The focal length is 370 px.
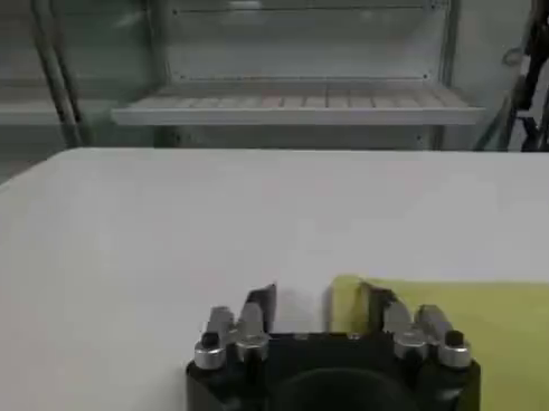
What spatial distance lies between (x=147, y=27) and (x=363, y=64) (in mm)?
687

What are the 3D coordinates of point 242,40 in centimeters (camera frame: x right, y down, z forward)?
(-10.0, -52.2, 118.1)

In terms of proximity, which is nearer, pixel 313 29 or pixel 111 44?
pixel 111 44

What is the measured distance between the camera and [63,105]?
0.85 meters

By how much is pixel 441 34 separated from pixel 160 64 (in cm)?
87.0

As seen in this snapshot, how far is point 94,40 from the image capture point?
91.7cm

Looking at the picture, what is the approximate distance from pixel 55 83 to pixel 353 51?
82.4 cm

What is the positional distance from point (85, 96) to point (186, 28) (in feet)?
1.50

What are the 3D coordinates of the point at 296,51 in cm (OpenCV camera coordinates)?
(7.4, -48.8, 117.4)

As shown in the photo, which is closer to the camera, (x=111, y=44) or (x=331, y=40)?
(x=111, y=44)

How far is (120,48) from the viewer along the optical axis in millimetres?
1034

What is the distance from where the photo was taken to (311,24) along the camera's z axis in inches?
44.76

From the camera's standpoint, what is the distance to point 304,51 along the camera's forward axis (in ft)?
3.84

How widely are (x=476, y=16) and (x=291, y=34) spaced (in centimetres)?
53.1

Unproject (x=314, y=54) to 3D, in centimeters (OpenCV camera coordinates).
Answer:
(12.9, -47.7, 116.1)

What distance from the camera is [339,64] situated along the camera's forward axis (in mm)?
1162

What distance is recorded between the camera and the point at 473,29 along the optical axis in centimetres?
88.1

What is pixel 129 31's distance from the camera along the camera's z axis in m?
1.08

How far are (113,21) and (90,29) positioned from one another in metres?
0.12

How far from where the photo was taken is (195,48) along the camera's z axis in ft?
3.94
